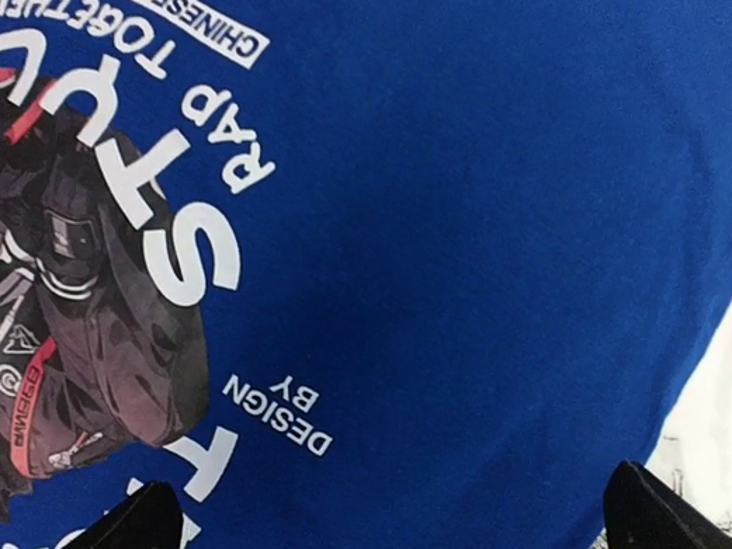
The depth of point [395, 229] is 14 cm.
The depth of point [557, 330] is 14 cm.
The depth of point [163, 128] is 14 cm.
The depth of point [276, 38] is 14 cm.
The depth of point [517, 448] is 14 cm.
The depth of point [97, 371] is 13 cm.
